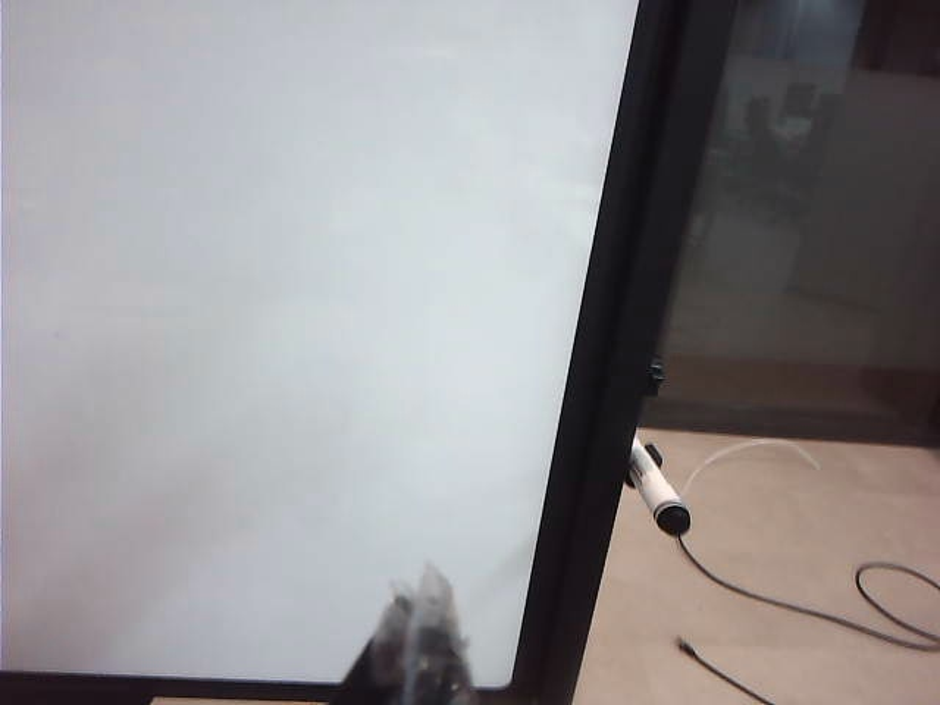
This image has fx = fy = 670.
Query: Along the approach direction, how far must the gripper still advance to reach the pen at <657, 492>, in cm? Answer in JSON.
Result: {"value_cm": 17.1}
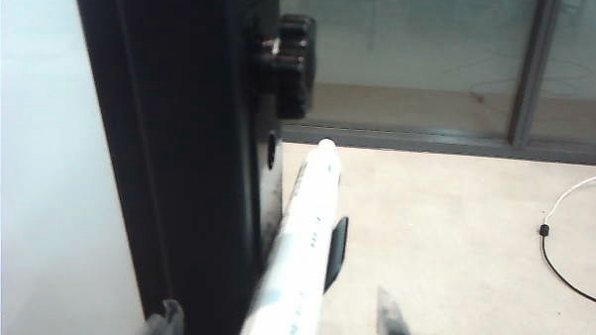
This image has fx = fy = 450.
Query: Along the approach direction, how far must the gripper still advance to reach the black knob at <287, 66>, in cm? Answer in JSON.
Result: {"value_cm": 2.1}
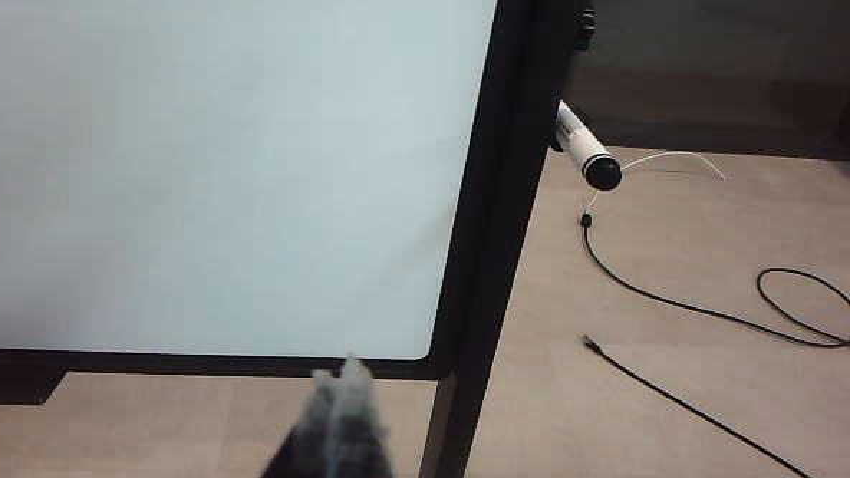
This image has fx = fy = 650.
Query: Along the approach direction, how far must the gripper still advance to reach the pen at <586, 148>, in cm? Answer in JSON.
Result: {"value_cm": 18.3}
